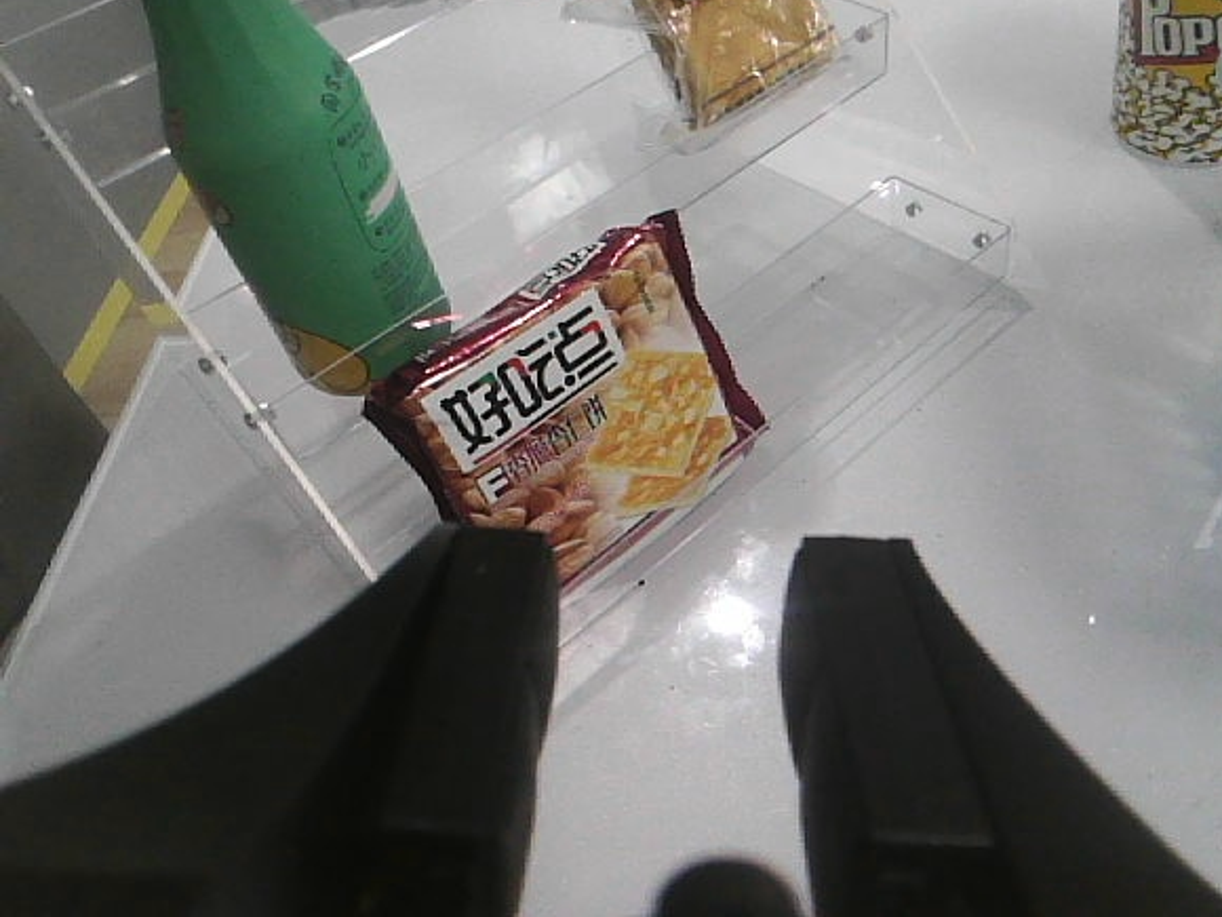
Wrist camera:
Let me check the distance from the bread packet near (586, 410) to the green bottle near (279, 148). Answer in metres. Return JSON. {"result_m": 0.15}
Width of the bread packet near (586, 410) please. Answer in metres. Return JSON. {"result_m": 0.14}
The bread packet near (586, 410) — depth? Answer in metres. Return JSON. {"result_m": 0.41}
